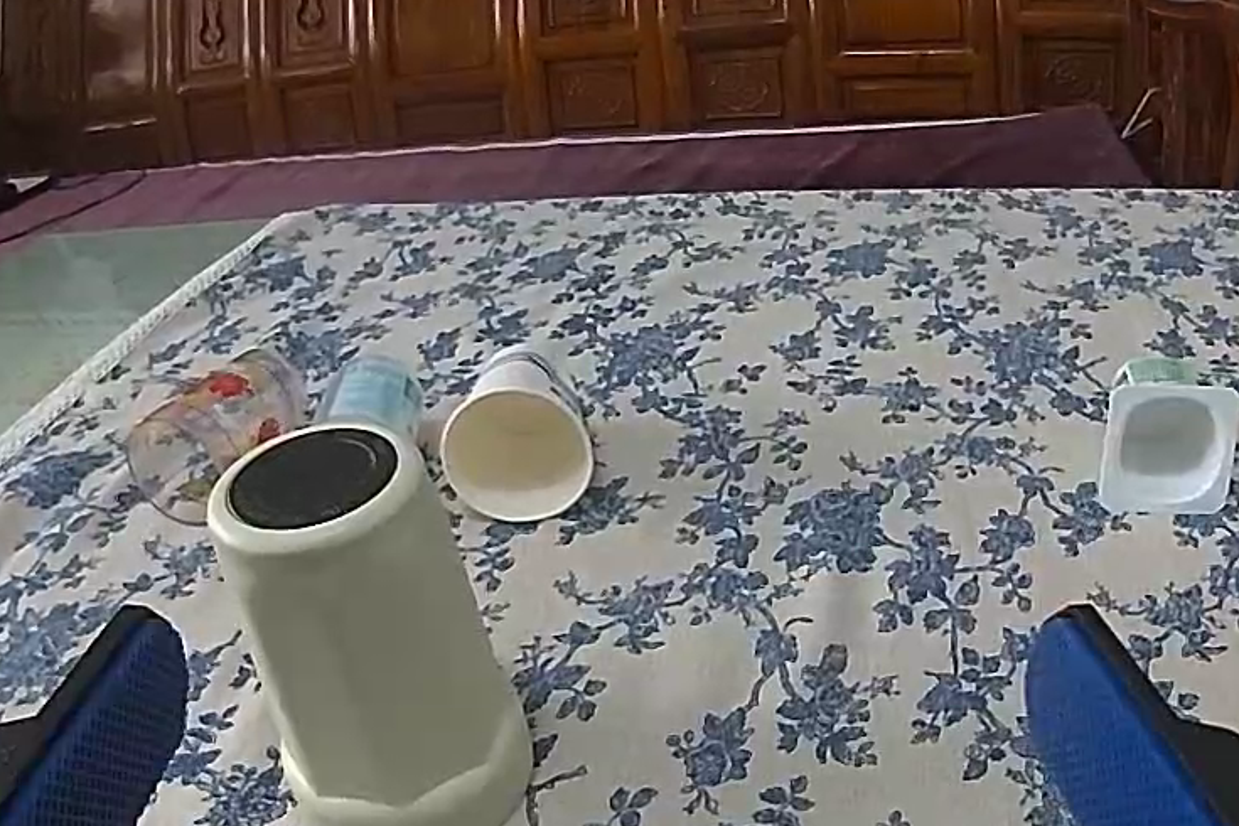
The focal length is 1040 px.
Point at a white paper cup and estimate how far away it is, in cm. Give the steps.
Pixel: (513, 439)
Endpoints: (475, 383), (557, 513)
Size in the image = √((557 − 475)² + (513 − 383)²) = 154 px
Physical size ≈ 7.6 cm
Distance = focal length × physical size / size in the image = 1040 × 7.6 / 154 = 51.3 cm
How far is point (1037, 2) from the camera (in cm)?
132.1
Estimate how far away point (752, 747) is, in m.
0.35
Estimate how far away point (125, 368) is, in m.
0.72
